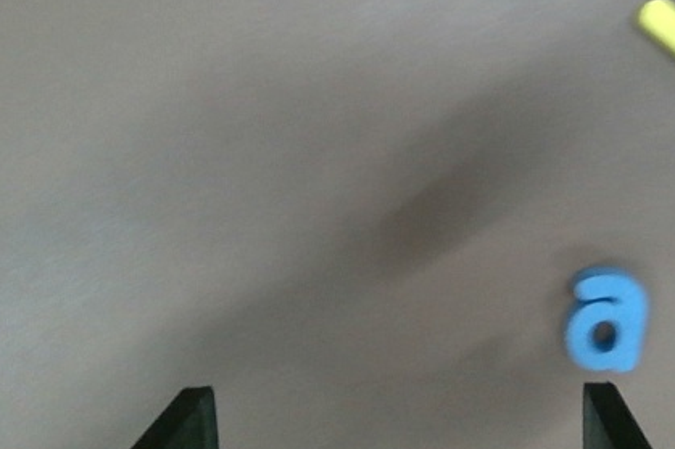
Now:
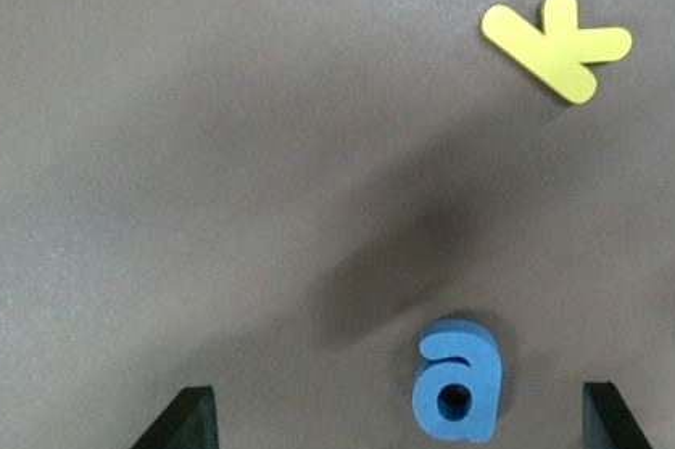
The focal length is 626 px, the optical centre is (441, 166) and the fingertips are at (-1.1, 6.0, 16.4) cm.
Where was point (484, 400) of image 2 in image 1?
[629, 334]
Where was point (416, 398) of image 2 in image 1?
[569, 334]
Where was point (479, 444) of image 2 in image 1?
[623, 374]
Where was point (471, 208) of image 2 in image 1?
[618, 172]
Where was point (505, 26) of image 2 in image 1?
[658, 15]
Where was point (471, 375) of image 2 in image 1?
[618, 313]
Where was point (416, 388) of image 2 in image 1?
[570, 326]
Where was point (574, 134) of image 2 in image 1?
out of view
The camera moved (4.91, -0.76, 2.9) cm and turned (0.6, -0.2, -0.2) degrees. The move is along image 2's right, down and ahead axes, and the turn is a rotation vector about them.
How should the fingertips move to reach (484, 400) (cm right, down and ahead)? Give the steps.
Match in image 1: (629, 334)
Lens distortion: small
Corrected for the turn = (629, 334) rotated by (-0.6, 0.2, 0.2) degrees = (631, 342)
Parallax in x = 631 − 484 = 147 px
Pixels from centre = 631 − 441 = 190 px
Depth = (focal length × move right − pixels from centre × move ahead) / parallax = (626 × 4.91 − 190 × 2.9) / 147 = (3073.66 − 551) / 147 = 2522.66 / 147 = 17.2 cm
Right of the camera = (x − centre x) × depth / focal length = (484 − 441) × 17.2 / 626 = 1.2 cm
Down from the camera = (y − centre y) × depth / focal length = (400 − 166) × 17.2 / 626 = 6.4 cm
Offset = (right, down, depth) − fingertips = (1.2, 6.4, 17.2) − (-1.1, 6.0, 16.4) = (2.3, 0.4, 0.8) cm
Between the fingers? maybe
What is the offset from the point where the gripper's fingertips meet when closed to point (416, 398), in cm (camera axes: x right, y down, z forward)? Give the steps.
Match in image 1: (569, 334)
Lens distortion: small
Corrected for the turn = (569, 334) rotated by (-0.6, 0.2, 0.2) degrees = (571, 342)
Parallax in x = 571 − 416 = 155 px
Pixels from centre = 571 − 441 = 130 px
Depth = (focal length × move right − pixels from centre × move ahead) / parallax = (626 × 4.91 − 130 × 2.9) / 155 = (3073.66 − 377) / 155 = 2696.66 / 155 = 17.4 cm
Right of the camera = (x − centre x) × depth / focal length = (416 − 441) × 17.4 / 626 = -0.7 cm
Down from the camera = (y − centre y) × depth / focal length = (398 − 166) × 17.4 / 626 = 6.4 cm
Offset = (right, down, depth) − fingertips = (-0.7, 6.4, 17.4) − (-1.1, 6.0, 16.4) = (0.4, 0.4, 1.0) cm
Between the fingers? maybe
